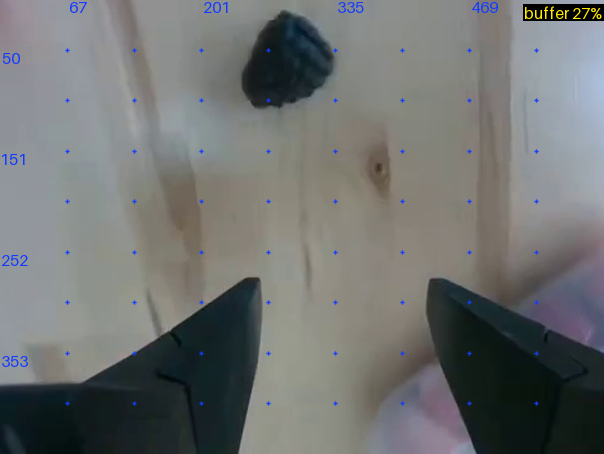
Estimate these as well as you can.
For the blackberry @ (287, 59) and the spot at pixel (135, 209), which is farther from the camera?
the spot at pixel (135, 209)

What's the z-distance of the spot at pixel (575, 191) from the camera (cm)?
14.4 centimeters

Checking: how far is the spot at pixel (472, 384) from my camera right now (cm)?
8.3 centimeters

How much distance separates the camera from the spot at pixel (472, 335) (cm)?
8.3 centimeters

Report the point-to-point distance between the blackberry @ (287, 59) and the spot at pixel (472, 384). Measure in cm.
9.1 centimeters

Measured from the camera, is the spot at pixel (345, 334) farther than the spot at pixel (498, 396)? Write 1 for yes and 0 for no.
1

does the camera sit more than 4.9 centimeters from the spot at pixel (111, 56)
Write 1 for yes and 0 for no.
1

